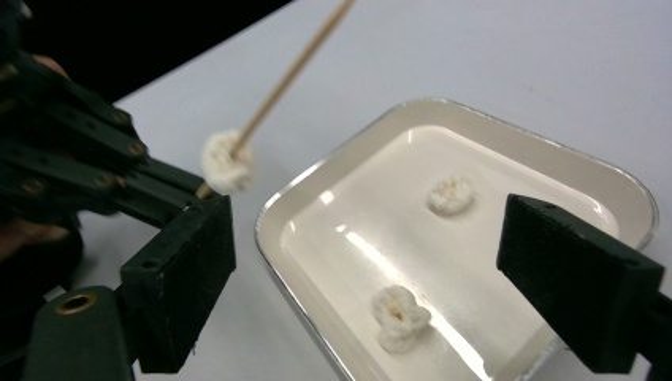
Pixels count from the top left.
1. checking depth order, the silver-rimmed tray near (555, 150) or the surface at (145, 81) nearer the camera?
the silver-rimmed tray near (555, 150)
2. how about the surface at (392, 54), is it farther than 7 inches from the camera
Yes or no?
yes
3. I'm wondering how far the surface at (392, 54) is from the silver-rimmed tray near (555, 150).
7.4 inches
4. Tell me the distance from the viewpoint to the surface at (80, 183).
5.3 inches
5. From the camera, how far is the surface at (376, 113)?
10.5 inches
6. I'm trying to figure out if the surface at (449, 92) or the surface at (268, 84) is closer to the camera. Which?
the surface at (449, 92)
